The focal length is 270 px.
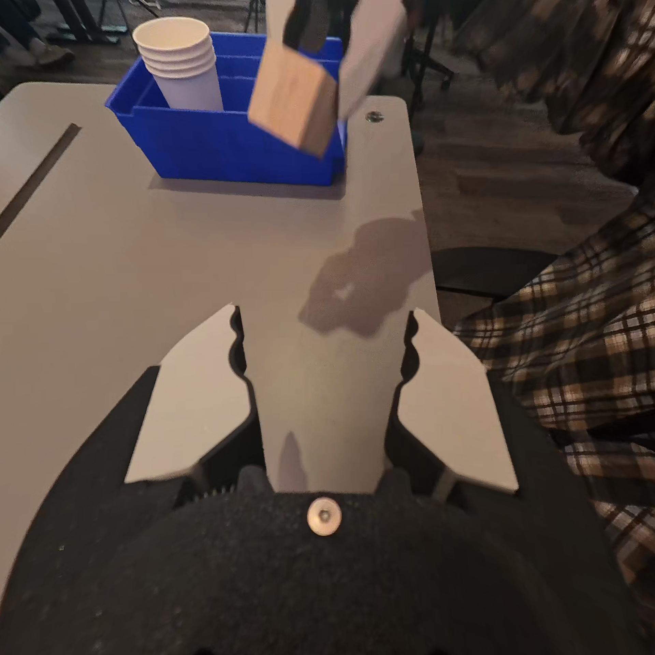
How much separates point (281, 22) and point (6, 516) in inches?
16.69

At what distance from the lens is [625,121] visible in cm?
25.3

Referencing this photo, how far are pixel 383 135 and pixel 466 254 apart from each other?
259 millimetres

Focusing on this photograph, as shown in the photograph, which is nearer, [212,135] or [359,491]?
[359,491]

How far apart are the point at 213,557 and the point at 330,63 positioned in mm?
586

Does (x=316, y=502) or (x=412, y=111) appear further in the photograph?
(x=412, y=111)

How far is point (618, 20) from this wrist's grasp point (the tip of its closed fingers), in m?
0.322

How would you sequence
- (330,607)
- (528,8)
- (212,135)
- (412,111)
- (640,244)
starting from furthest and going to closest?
(412,111)
(212,135)
(640,244)
(528,8)
(330,607)

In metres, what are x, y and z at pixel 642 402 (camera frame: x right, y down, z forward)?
(0.264, 0.063, 0.230)

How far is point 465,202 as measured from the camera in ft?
4.856

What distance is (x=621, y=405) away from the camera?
24.2cm

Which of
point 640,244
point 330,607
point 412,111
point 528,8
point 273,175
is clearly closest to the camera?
point 330,607

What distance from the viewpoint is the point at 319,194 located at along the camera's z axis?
41.6 cm

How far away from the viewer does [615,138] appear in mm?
263

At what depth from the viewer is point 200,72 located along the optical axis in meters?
0.348

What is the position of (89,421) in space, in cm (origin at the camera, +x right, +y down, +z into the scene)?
(-23.3, 9.2, 26.9)

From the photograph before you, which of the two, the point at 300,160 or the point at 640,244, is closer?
the point at 640,244

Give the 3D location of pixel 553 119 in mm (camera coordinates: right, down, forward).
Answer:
(233, -215, 284)

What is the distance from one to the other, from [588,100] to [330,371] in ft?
1.136

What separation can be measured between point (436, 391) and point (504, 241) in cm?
159.5

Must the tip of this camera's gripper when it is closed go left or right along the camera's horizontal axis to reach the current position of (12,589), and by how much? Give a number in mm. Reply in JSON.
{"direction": "left", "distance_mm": 49}

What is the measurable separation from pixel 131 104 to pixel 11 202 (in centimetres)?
23.0

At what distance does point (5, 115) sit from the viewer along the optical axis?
0.491m

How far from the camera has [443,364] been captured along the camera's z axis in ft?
0.296

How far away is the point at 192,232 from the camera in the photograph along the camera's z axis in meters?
0.378

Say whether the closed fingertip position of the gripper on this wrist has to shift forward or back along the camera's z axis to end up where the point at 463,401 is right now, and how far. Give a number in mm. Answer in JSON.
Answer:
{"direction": "back", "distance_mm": 66}

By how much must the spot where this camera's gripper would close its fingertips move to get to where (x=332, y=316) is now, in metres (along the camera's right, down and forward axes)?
(0.007, -0.003, 0.182)
